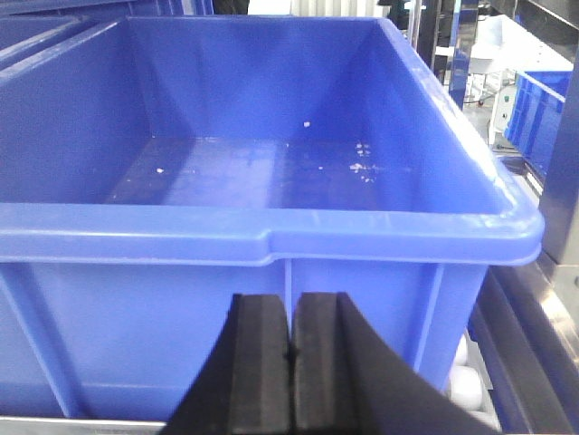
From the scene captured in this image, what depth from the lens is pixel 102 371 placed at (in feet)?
0.843

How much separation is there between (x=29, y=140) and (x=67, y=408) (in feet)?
0.746

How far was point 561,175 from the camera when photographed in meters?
0.359

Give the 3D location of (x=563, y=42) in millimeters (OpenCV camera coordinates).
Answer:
(335, -198, 554)

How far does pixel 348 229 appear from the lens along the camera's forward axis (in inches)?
7.24

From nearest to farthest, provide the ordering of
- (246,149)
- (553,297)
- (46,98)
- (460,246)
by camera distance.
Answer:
(460,246), (553,297), (46,98), (246,149)

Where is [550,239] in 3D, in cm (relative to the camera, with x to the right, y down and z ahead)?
(21.7, 3.0, 37.6)

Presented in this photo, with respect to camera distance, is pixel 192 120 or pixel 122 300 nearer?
pixel 122 300

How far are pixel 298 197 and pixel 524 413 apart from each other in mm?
300

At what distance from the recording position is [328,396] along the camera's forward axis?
7.8 centimetres

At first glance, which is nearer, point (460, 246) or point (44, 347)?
point (460, 246)

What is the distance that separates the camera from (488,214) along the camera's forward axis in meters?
0.212

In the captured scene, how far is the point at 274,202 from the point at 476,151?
29.8 cm

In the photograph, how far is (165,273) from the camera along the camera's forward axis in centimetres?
20.9

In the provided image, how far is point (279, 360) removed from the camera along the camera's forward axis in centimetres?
8.5

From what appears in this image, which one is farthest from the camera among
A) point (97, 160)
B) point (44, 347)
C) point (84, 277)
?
point (97, 160)

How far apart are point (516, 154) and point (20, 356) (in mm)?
1064

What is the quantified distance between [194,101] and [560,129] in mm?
452

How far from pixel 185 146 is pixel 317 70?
8.36 inches

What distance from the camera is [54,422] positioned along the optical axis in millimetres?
271

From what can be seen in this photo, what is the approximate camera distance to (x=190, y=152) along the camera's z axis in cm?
62.1

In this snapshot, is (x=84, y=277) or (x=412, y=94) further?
(x=412, y=94)

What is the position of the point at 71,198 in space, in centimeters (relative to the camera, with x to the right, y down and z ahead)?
(-21.5, -0.5, 44.4)
